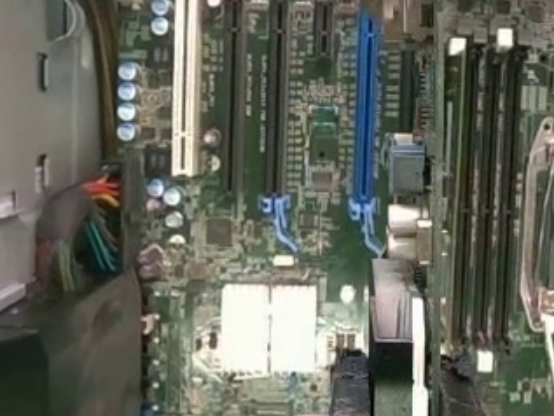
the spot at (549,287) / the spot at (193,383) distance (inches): 7
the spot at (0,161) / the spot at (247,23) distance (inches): 5
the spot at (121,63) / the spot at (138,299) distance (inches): 4
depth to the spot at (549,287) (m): 0.32
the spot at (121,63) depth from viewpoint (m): 0.32
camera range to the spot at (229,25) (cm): 32
